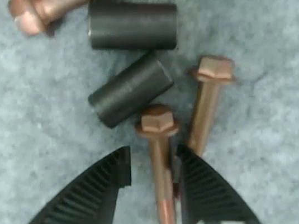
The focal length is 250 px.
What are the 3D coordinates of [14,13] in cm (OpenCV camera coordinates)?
(-4.9, -3.6, 9.1)

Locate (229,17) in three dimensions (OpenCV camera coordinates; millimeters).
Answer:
(35, -41, 112)

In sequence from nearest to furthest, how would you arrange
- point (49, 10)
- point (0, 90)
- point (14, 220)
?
point (49, 10), point (0, 90), point (14, 220)

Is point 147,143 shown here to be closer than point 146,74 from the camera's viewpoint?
No

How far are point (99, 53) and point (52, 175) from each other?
6.7cm

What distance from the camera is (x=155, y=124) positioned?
0.11m

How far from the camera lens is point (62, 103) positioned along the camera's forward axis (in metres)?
0.12

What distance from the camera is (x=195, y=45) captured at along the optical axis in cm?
11.5

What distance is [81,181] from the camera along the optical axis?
0.10 metres

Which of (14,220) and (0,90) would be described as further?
(14,220)

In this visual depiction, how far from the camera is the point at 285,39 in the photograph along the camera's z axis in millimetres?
117

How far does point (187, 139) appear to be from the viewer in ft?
0.41

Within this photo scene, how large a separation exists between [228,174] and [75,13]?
0.362 feet

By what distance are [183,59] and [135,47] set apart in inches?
1.04

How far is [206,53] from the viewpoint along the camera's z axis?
11.6 centimetres

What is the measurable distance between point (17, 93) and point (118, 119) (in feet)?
0.16

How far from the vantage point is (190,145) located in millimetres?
121

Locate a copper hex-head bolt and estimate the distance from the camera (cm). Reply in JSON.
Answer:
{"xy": [161, 201], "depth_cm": 12.9}
